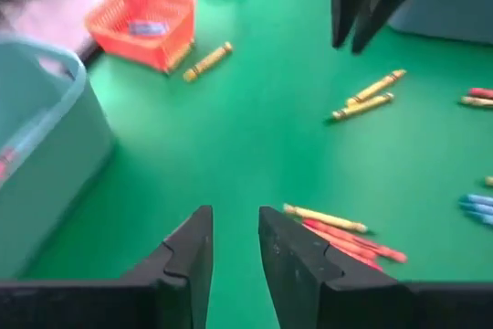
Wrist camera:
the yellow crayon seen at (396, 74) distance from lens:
374 millimetres
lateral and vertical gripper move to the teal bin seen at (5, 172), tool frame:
183 millimetres left, 33 millimetres down
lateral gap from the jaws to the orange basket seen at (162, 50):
79 millimetres left
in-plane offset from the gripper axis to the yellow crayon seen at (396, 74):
227 millimetres right, 39 millimetres up
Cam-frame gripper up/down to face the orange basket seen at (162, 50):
Up
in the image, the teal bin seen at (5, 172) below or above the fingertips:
Above
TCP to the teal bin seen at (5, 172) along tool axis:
134 millimetres
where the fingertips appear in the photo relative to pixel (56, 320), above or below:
Above
